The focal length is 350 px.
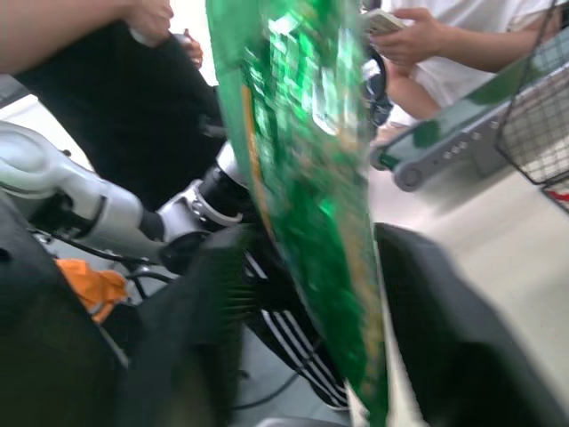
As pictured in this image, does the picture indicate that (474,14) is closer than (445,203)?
No

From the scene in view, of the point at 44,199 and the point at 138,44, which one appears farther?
the point at 138,44

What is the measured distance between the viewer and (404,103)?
887 millimetres

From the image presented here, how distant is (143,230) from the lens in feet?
1.165

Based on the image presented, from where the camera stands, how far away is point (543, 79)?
394 mm

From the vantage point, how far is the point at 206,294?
70 millimetres

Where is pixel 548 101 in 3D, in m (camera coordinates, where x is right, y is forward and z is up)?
(0.317, 0.409, 0.132)

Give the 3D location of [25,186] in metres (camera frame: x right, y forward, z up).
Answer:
(-0.200, 0.268, 0.021)

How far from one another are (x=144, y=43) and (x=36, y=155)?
527 mm

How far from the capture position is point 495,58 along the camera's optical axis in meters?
0.764

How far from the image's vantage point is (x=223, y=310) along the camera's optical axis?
0.226 ft

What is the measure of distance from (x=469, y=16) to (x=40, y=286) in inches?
37.80

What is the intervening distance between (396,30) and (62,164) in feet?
1.976

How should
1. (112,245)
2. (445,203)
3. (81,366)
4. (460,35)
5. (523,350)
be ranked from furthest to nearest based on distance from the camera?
(460,35) > (445,203) > (112,245) > (81,366) > (523,350)

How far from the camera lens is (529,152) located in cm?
41.3

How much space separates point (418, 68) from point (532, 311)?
2.569 ft

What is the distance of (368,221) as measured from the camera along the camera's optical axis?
0.075 meters

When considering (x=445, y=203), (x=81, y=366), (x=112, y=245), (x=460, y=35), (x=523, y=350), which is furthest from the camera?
(x=460, y=35)

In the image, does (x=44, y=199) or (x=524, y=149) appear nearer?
(x=44, y=199)

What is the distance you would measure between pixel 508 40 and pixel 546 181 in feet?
1.852

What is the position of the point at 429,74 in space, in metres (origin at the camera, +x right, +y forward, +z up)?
(0.379, 0.885, 0.354)

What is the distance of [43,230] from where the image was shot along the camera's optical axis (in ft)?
0.970

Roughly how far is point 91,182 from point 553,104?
1.699 feet
